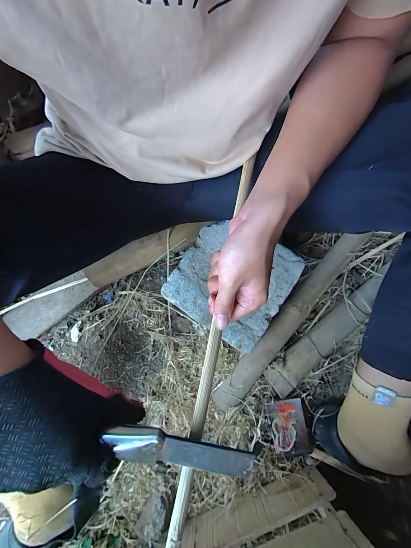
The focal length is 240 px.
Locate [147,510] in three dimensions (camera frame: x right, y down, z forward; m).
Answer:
(-0.095, 0.389, 0.396)

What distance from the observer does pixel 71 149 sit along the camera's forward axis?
311mm

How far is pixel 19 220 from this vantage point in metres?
0.323

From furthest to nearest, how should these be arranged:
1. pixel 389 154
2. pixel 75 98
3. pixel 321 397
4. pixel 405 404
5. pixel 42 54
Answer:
pixel 321 397 > pixel 405 404 > pixel 389 154 > pixel 75 98 > pixel 42 54

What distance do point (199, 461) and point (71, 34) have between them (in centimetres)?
35.9

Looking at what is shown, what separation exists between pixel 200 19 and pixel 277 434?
541 mm

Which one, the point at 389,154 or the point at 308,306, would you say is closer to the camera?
the point at 389,154

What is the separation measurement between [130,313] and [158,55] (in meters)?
0.437

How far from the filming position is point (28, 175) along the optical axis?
0.328 metres

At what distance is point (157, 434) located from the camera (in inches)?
8.98

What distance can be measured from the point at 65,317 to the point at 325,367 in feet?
1.796

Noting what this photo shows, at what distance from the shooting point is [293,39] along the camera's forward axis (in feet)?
0.664

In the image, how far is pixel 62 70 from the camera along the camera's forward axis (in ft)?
0.584

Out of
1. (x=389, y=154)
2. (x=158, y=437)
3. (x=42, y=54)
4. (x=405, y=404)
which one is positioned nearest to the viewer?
(x=42, y=54)

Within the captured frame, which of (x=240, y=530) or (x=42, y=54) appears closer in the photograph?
(x=42, y=54)

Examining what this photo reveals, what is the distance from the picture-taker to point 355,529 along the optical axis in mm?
277

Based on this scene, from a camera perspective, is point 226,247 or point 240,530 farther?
point 240,530

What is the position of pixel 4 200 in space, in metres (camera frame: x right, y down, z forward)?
(-0.259, -0.095, 0.310)

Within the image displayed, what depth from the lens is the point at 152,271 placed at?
551 mm

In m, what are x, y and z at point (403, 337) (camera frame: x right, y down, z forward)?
(0.255, 0.082, 0.310)

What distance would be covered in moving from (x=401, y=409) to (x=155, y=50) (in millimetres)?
502

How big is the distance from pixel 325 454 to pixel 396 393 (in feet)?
0.596

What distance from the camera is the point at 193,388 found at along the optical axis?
46.8 centimetres
